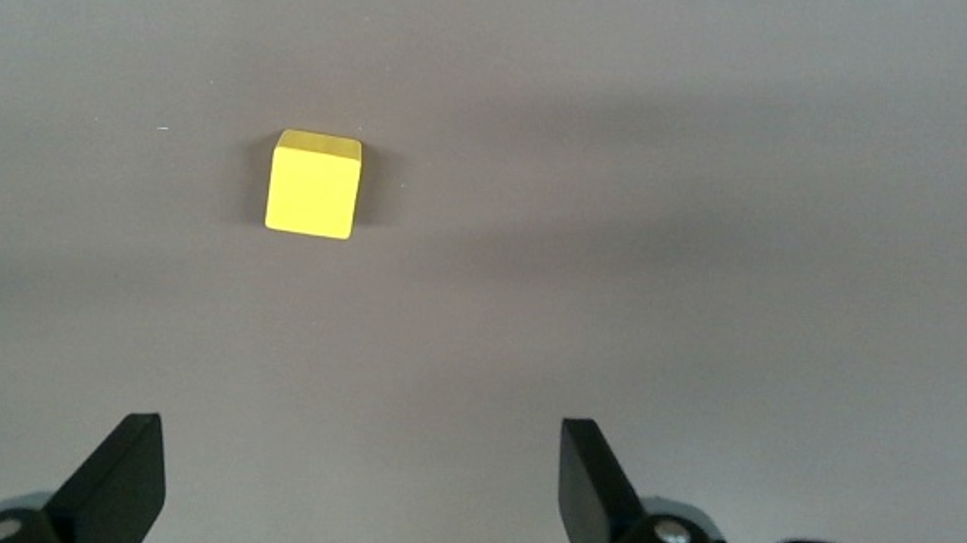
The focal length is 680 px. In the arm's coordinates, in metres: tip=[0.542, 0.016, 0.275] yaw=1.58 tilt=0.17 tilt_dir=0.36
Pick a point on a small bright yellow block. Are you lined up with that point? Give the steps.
Small bright yellow block: pixel (316, 168)
Where the gripper would land: (364, 165)
Offset right in the image ≈ -0.026 m
Offset up in the image ≈ 0.011 m
Image right, in the arm's axes = (cos(yaw), sin(yaw)) = (cos(1.58), sin(1.58)) = (-0.009, 1.000)
Image up, in the arm's axes = (-sin(yaw), cos(yaw)) = (-1.000, -0.009)
Move = offset right × image right + offset up × image up = -0.026 × (-0.009, 1.000) + 0.011 × (-1.000, -0.009) = (-0.011, -0.026) m
New position = tip + move = (0.542, 0.016) + (-0.011, -0.026) = (0.531, -0.010) m
Distance to move = √((-0.011)² + (-0.026)²) = 0.028 m
Lined up (within 0.02 m)? 0.028 ≥ 0.02, so no
